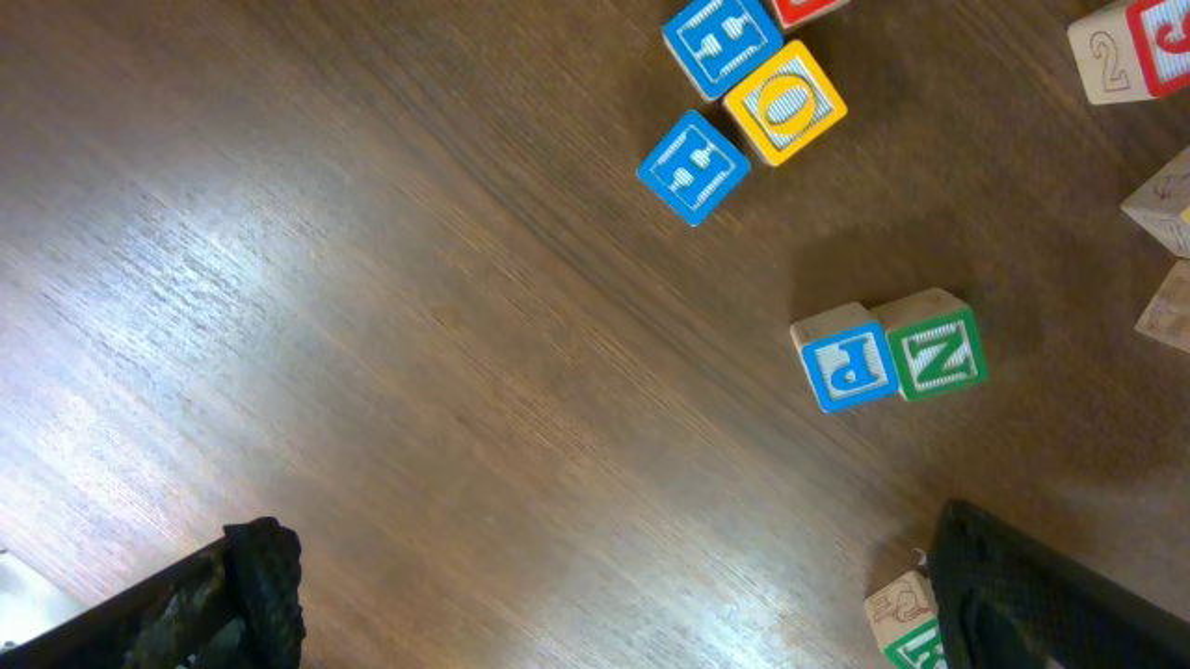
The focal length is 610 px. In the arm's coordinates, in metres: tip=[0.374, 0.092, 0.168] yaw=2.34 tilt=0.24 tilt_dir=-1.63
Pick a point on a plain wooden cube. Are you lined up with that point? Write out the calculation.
Plain wooden cube: pixel (1159, 203)
Going straight down, the gripper lands at: (661, 302)
Error right in the picture ≈ 0.170 m
Error up in the picture ≈ 0.047 m
Picture right, in the arm's axes = (cos(yaw), sin(yaw)) = (cos(2.34), sin(2.34)) = (-0.696, 0.718)
Picture up, in the arm's axes = (-sin(yaw), cos(yaw)) = (-0.718, -0.696)
Move = error right × picture right + error up × picture up = 0.170 × (-0.696, 0.718) + 0.047 × (-0.718, -0.696) = (-0.152, 0.089) m
Target = tip + move = (0.374, 0.092) + (-0.152, 0.089) = (0.222, 0.181) m
Length of the move = √((-0.152)² + 0.089²) = 0.176 m
Lined up (within 0.02 m)? 0.176 ≥ 0.02, so no
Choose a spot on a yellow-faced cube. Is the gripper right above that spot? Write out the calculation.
Yellow-faced cube: pixel (783, 103)
Going straight down, the gripper lands at: (661, 302)
Error right in the picture ≈ 0.040 m
Error up in the picture ≈ 0.079 m
Picture right, in the arm's axes = (cos(yaw), sin(yaw)) = (cos(2.34), sin(2.34)) = (-0.696, 0.718)
Picture up, in the arm's axes = (-sin(yaw), cos(yaw)) = (-0.718, -0.696)
Move = error right × picture right + error up × picture up = 0.040 × (-0.696, 0.718) + 0.079 × (-0.718, -0.696) = (-0.085, -0.026) m
Target = tip + move = (0.374, 0.092) + (-0.085, -0.026) = (0.289, 0.066) m
Length of the move = √((-0.085)² + (-0.026)²) = 0.089 m
Lined up (within 0.02 m)? 0.089 ≥ 0.02, so no
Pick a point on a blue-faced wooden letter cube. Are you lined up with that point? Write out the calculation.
Blue-faced wooden letter cube: pixel (841, 342)
Going straight down, the gripper lands at: (661, 302)
Error right in the picture ≈ 0.069 m
Error up in the picture ≈ -0.005 m
Picture right, in the arm's axes = (cos(yaw), sin(yaw)) = (cos(2.34), sin(2.34)) = (-0.696, 0.718)
Picture up, in the arm's axes = (-sin(yaw), cos(yaw)) = (-0.718, -0.696)
Move = error right × picture right + error up × picture up = 0.069 × (-0.696, 0.718) + (-0.005) × (-0.718, -0.696) = (-0.044, 0.053) m
Target = tip + move = (0.374, 0.092) + (-0.044, 0.053) = (0.330, 0.145) m
Length of the move = √((-0.044)² + 0.053²) = 0.069 m
Lined up (within 0.02 m)? 0.069 ≥ 0.02, so no
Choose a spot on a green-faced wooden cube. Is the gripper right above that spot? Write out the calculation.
Green-faced wooden cube: pixel (926, 322)
Going straight down, the gripper lands at: (661, 302)
Error right in the picture ≈ 0.098 m
Error up in the picture ≈ 0.004 m
Picture right, in the arm's axes = (cos(yaw), sin(yaw)) = (cos(2.34), sin(2.34)) = (-0.696, 0.718)
Picture up, in the arm's axes = (-sin(yaw), cos(yaw)) = (-0.718, -0.696)
Move = error right × picture right + error up × picture up = 0.098 × (-0.696, 0.718) + 0.004 × (-0.718, -0.696) = (-0.071, 0.068) m
Target = tip + move = (0.374, 0.092) + (-0.071, 0.068) = (0.303, 0.160) m
Length of the move = √((-0.071)² + 0.068²) = 0.098 m
Lined up (within 0.02 m)? 0.098 ≥ 0.02, so no
